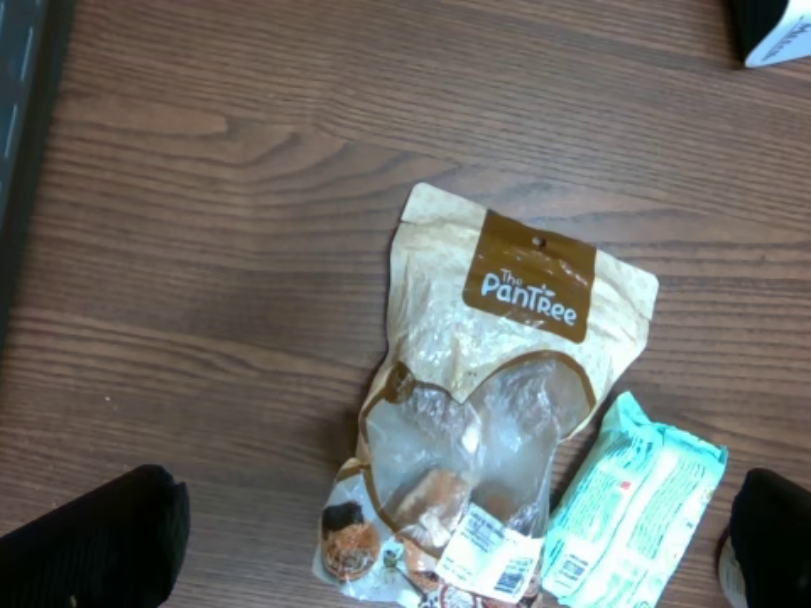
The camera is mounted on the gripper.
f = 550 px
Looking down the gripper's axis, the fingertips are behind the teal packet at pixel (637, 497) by 15.4 cm.
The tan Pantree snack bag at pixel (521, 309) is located 19.7 cm from the end effector's fingertips.
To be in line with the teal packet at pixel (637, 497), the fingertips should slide 10.8 cm to the right.
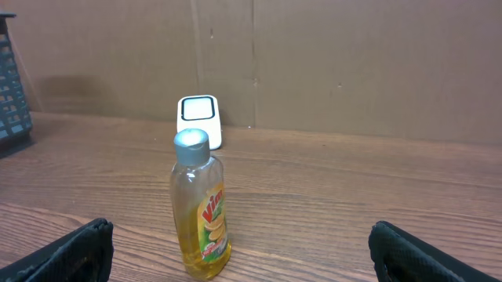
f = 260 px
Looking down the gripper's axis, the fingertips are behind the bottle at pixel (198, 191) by 12.0 cm.
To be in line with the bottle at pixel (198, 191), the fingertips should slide 4.7 cm to the left.
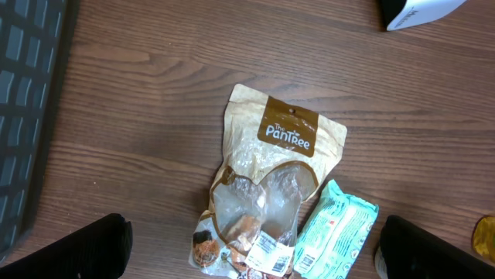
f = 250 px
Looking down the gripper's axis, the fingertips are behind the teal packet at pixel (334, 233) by 15.2 cm.
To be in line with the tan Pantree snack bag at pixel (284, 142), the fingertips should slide 4.1 cm to the right.
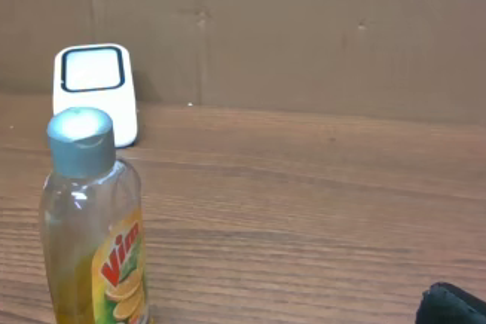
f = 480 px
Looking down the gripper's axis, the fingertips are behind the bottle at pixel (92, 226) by 12.1 cm.
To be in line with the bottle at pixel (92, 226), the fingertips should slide 4.7 cm to the left.
